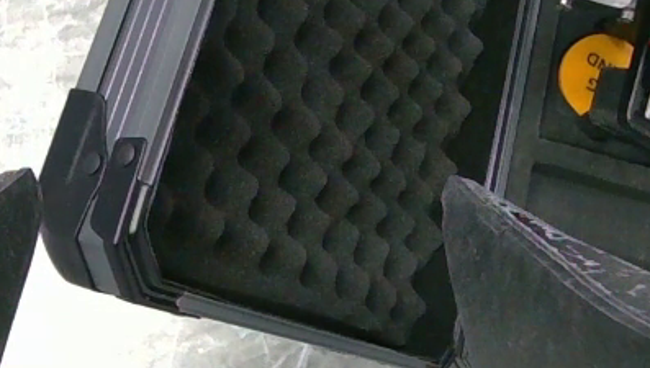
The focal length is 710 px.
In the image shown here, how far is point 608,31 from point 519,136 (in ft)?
0.26

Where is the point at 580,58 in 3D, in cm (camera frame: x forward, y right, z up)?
(37.4, 13.2, 6.6)

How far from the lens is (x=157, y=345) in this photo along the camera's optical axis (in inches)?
14.34

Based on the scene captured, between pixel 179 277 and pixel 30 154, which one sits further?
pixel 30 154

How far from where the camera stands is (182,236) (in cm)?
20.9

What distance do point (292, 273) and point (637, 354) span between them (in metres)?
0.19

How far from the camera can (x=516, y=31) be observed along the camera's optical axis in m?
0.36

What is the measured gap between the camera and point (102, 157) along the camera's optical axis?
0.17 metres

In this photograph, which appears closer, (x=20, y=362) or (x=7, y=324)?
(x=7, y=324)

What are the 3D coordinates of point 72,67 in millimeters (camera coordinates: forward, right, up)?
(379, -140, 64)

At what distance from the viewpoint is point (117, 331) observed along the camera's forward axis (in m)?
0.36

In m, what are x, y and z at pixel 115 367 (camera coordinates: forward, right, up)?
(0.360, -0.106, -0.092)

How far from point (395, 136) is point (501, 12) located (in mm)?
103

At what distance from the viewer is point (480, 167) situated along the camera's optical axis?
0.34 metres

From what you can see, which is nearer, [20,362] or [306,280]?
[306,280]

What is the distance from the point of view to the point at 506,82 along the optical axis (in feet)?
1.15

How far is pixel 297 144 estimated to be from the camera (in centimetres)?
25.5

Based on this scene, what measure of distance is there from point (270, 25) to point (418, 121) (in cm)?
11.4

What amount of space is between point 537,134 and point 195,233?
205mm

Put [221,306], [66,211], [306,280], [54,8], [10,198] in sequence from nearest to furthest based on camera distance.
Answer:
[10,198]
[66,211]
[221,306]
[306,280]
[54,8]

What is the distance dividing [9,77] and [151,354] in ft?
0.55

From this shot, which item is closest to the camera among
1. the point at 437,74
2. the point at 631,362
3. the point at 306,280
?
the point at 631,362

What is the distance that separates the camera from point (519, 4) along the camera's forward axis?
0.36 meters
